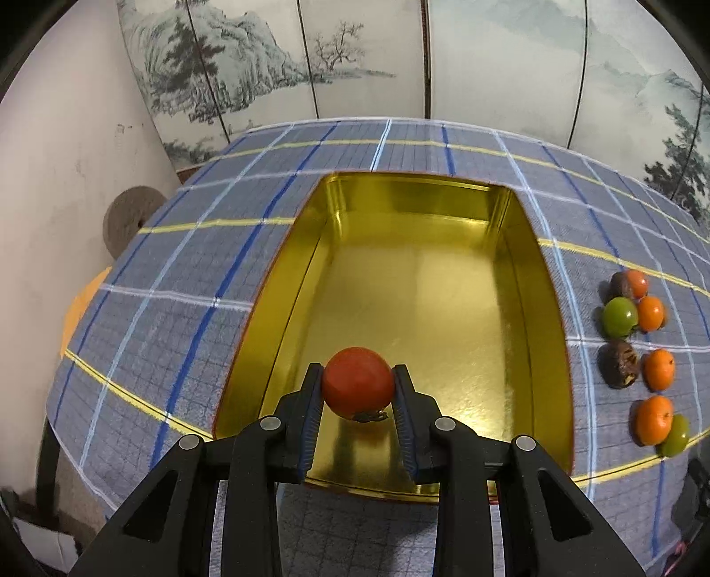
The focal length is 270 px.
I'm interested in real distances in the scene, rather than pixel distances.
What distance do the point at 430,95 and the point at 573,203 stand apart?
0.615 meters

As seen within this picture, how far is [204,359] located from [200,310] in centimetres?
5.1

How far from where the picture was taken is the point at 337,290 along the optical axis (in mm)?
211

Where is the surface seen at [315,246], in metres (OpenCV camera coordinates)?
(-0.035, -0.048, 0.234)

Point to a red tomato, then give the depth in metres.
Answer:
(357, 382), 0.103 metres

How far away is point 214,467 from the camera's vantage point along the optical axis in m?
0.061

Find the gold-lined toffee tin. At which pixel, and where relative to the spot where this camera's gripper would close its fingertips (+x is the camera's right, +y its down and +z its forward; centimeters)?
[524,248], offset (13.0, -7.5, 4.8)

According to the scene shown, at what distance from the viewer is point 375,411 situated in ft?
0.346

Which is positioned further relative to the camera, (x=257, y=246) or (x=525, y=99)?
(x=525, y=99)

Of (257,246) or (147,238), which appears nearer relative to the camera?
(257,246)

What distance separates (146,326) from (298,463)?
24.3 centimetres

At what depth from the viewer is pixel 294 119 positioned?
0.964 meters

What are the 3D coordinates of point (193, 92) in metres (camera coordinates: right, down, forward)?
(-0.777, -0.996, 0.845)

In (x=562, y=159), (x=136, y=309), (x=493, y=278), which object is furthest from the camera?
(x=562, y=159)

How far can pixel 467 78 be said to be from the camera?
54.9 centimetres

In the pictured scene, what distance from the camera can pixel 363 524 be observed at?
0.378ft

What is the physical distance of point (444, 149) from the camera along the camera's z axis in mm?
354

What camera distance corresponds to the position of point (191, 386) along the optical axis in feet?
0.571

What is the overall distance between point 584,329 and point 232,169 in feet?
1.693
